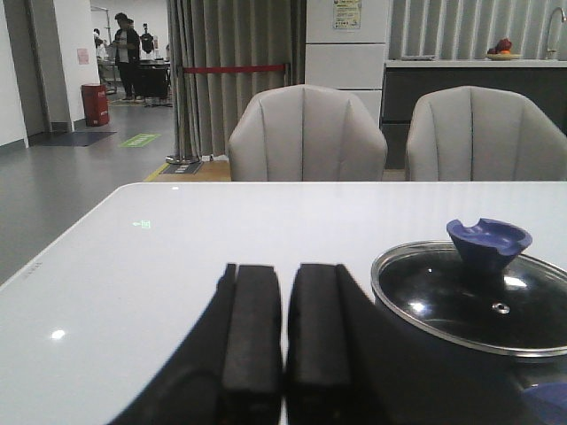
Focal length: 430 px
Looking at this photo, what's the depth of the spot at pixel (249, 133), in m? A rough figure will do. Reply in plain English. From where the picture was taken, the spot at pixel (249, 133) is about 1.30 meters away.
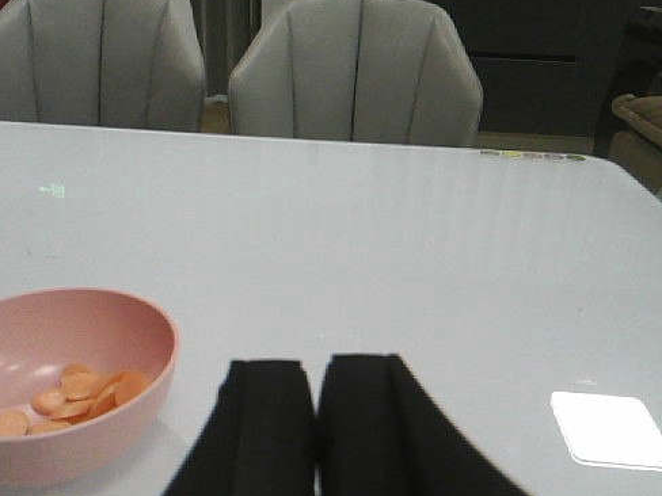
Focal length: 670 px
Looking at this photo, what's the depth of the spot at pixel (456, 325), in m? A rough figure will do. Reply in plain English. From where the picture was taken, the spot at pixel (456, 325) is about 0.51 meters away.
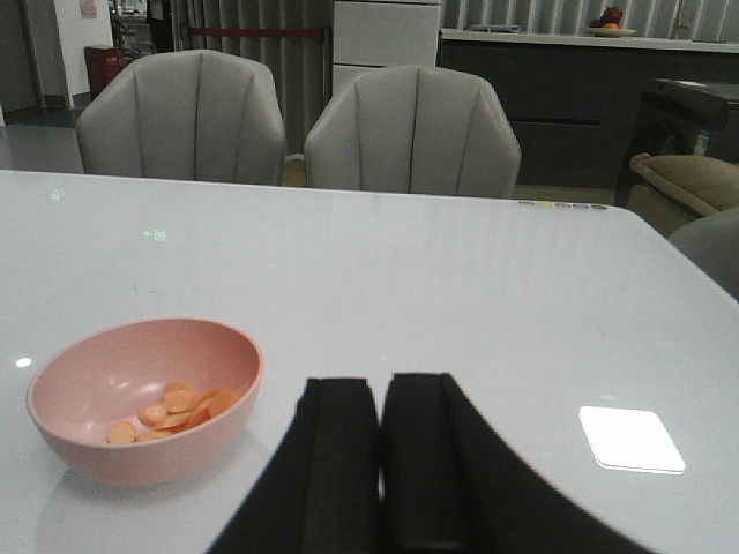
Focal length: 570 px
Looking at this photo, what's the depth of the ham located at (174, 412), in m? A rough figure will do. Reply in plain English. From where the picture was taken, the ham located at (174, 412) is about 0.38 meters away.
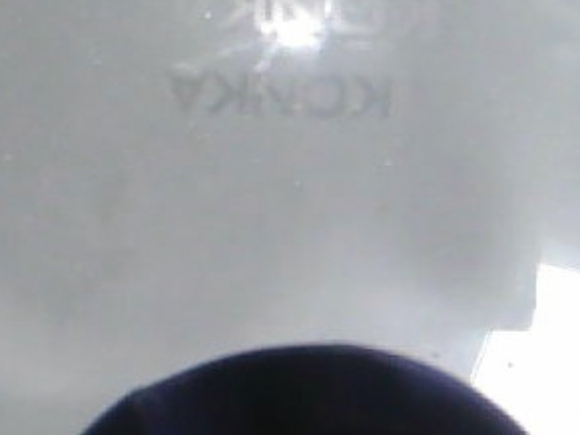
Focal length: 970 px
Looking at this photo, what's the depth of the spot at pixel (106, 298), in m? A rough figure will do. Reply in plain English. From where the picture was taken, the spot at pixel (106, 298) is about 0.16 meters away.
